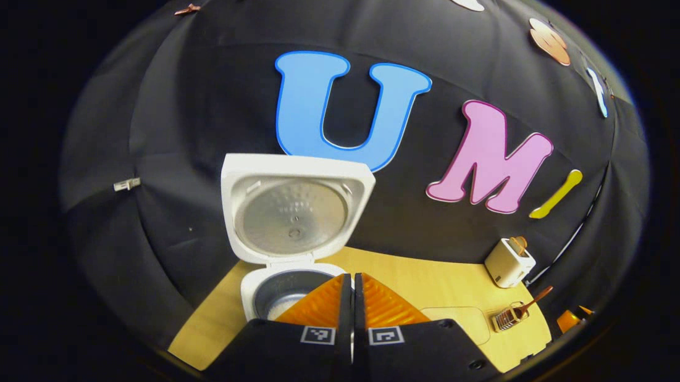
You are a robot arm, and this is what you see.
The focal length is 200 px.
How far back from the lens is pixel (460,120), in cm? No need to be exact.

35 cm.

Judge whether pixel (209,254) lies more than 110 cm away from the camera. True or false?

False.

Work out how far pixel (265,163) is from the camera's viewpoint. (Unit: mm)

239 mm.

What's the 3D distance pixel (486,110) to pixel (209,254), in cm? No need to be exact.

102 cm.

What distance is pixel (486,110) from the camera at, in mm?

317 mm.

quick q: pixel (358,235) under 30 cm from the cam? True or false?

False.

